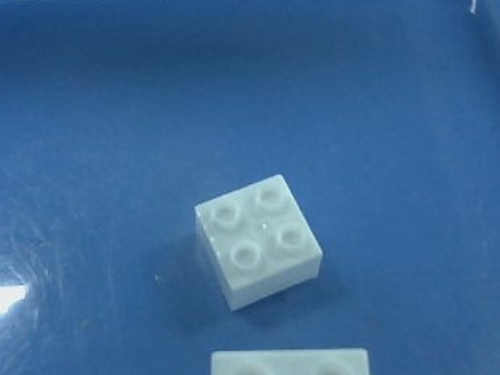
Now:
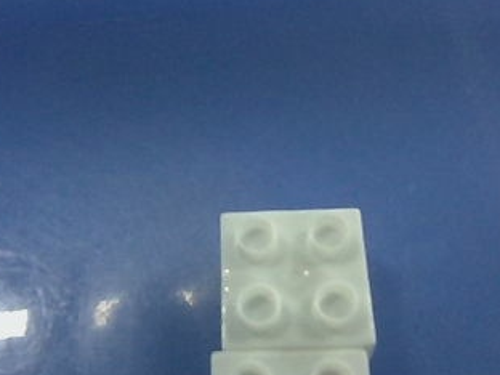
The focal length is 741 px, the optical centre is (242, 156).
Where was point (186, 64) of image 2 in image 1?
[175, 59]
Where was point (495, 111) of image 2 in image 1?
[394, 96]
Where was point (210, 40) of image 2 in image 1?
[193, 41]
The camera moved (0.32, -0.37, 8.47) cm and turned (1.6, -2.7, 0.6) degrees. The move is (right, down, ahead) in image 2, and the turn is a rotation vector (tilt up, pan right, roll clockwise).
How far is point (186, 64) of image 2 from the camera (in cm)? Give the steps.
In image 1: (175, 59)
Lens distortion: small
With the camera's turn undone = (175, 59) rotated by (-1.6, 2.7, -0.6) degrees = (209, 81)
Parallax in x = 209 - 186 = 23 px
Pixels from centre = 209 - 242 = -33 px
Depth = (focal length * move right - pixels from centre * move ahead) / parallax = (741 * 0.32 - (-33) * 8.47) / 23 = (237.12 - (-279.51)) / 23 = 516.63 / 23 = 22.5 cm
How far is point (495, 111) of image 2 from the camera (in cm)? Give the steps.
In image 1: (394, 96)
Lens distortion: small
With the camera's turn undone = (394, 96) rotated by (-1.6, 2.7, -0.6) degrees = (430, 114)
Parallax in x = 430 - 495 = -65 px
Pixels from centre = 430 - 242 = 188 px
Depth = (focal length * move right - pixels from centre * move ahead) / parallax = (741 * 0.32 - 188 * 8.47) / (-65) = (237.12 - 1592.36) / (-65) = -1355.24 / (-65) = 20.8 cm
